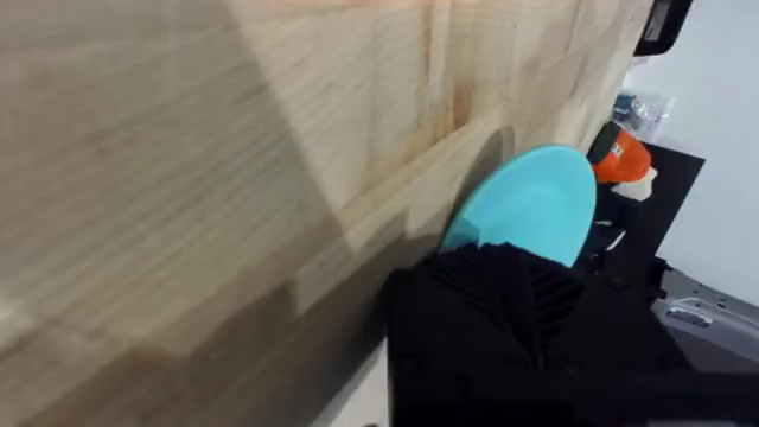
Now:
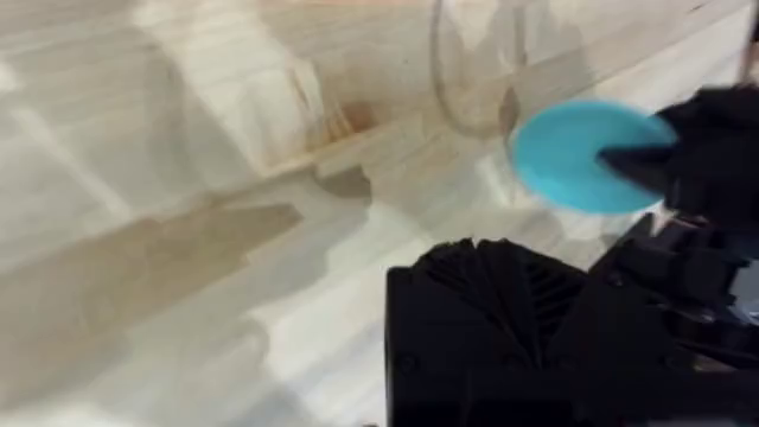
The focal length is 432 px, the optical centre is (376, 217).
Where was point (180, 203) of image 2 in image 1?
[220, 291]
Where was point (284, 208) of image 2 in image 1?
[360, 260]
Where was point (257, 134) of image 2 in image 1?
[364, 131]
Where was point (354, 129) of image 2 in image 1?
[453, 127]
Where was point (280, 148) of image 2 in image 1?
[382, 157]
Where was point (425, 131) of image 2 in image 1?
[498, 127]
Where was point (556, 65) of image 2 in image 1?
[576, 54]
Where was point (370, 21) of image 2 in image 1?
out of view
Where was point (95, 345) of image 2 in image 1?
out of view
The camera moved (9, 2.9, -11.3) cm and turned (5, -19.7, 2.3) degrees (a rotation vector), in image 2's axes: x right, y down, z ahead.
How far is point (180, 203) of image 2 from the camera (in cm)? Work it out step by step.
Match in image 1: (220, 291)
Lens distortion: small
Without the rotation = (220, 291) rotated by (-5, 19.7, -2.3) degrees = (377, 328)
Disparity in x = 377 - 180 = 197 px
Pixels from centre = 377 - 376 = 1 px
Depth = (focal length · move right - pixels from centre · move ahead) / disparity = (432 · 9 - 1 · (-11.3)) / 197 = (3888 - (-11.3)) / 197 = 3899.3 / 197 = 19.8 cm
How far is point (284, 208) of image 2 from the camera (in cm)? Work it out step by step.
Match in image 1: (360, 260)
Lens distortion: small
Without the rotation = (360, 260) rotated by (-5, 19.7, -2.3) degrees = (516, 299)
Disparity in x = 516 - 284 = 232 px
Pixels from centre = 516 - 376 = 140 px
Depth = (focal length · move right - pixels from centre · move ahead) / disparity = (432 · 9 - 140 · (-11.3)) / 232 = (3888 - (-1582)) / 232 = 5470 / 232 = 23.6 cm
